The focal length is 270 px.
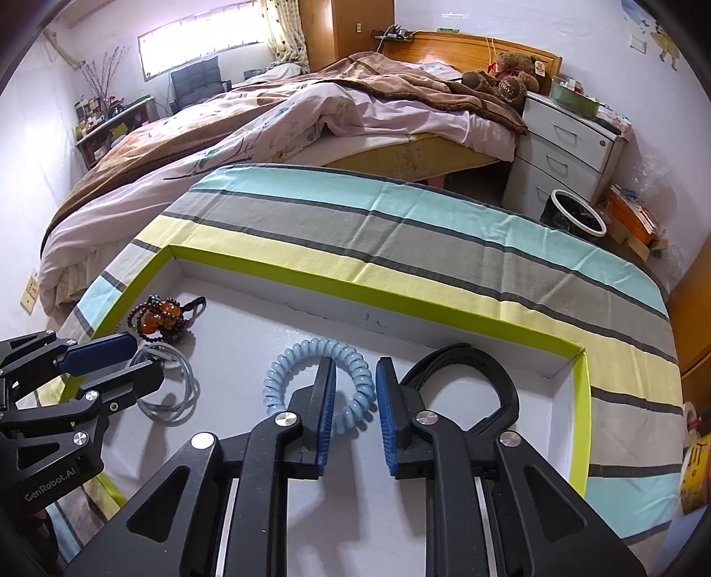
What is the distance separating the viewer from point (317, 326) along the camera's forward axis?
0.15m

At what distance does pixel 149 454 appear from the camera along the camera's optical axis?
105 mm

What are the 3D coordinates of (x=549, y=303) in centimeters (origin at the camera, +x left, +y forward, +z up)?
(-14.0, 15.9, -0.4)

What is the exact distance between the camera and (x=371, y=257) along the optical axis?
0.631ft

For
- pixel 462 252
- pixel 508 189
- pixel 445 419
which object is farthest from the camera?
pixel 508 189

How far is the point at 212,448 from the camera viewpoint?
61mm

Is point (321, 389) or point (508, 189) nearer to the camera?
point (321, 389)

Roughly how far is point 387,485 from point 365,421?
0.03 metres

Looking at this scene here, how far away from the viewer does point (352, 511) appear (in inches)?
3.72

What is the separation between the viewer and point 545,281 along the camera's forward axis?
0.17 meters

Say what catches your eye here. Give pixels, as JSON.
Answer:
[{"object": "pale blue spiral band", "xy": [362, 376]}]

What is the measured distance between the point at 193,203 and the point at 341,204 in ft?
0.58

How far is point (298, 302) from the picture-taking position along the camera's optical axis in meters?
0.16

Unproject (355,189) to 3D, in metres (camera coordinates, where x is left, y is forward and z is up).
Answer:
(-0.002, 0.245, 0.103)

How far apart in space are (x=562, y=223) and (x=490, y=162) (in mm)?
396

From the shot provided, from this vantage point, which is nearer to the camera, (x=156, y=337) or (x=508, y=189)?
(x=156, y=337)

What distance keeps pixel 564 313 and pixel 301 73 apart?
2.72 m

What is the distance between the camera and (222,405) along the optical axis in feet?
0.42
